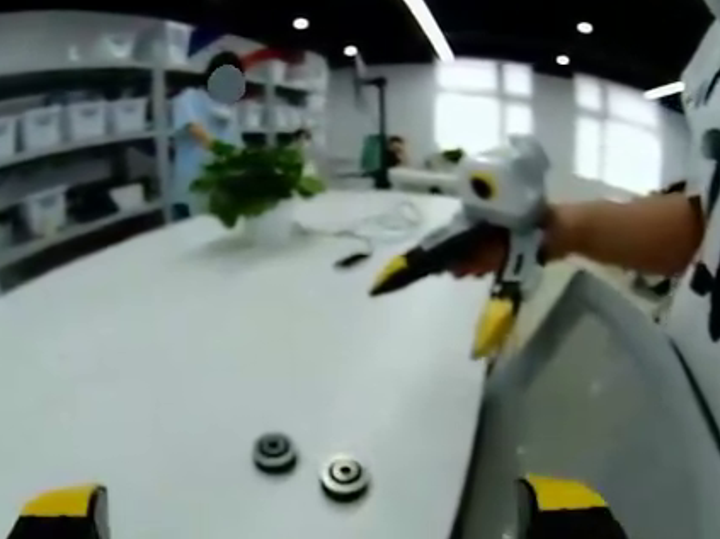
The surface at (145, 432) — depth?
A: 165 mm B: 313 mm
B

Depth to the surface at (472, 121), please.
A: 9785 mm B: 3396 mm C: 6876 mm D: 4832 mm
D

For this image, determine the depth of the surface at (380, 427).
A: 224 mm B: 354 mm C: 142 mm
B

